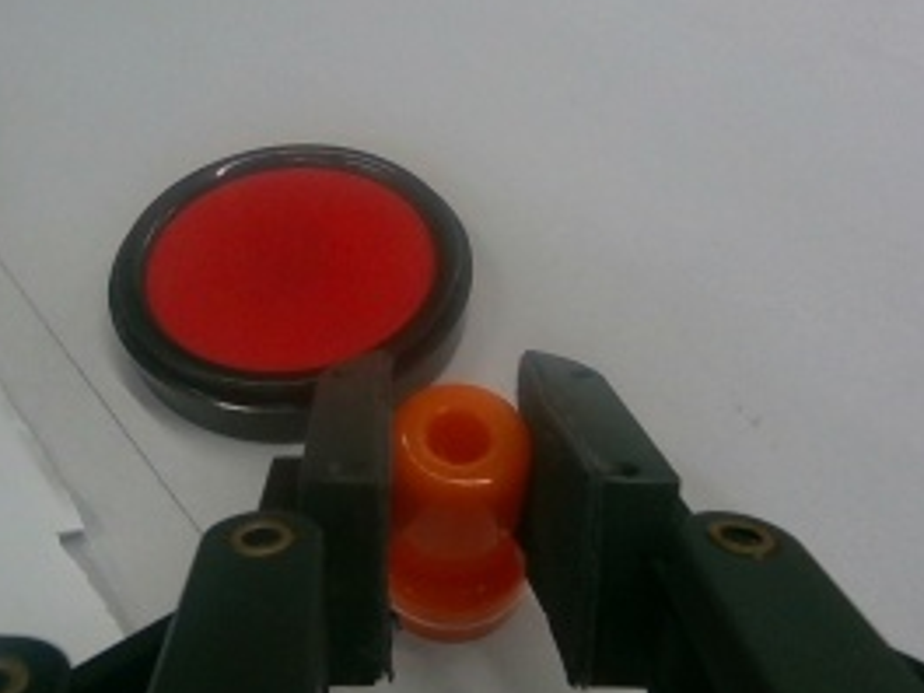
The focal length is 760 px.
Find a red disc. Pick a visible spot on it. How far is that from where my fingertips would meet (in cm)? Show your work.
Where the fingertips would meet: pixel (447, 421), depth: about 11.2 cm
Red disc: pixel (288, 281), depth: about 14.4 cm
Forward = object depth - fingertip depth = 14.4 - 11.2 = 3.2 cm
Right of the fingertips: about -2.7 cm
Down from the fingertips: about -2.4 cm
Total distance = sqrt(forward^2 + right^2 + down^2) = sqrt(3.2^2 + (-2.7)^2 + (-2.4)^2) = 4.8 cm
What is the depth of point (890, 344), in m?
0.145
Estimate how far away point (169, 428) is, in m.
0.138
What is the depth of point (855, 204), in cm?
16.9
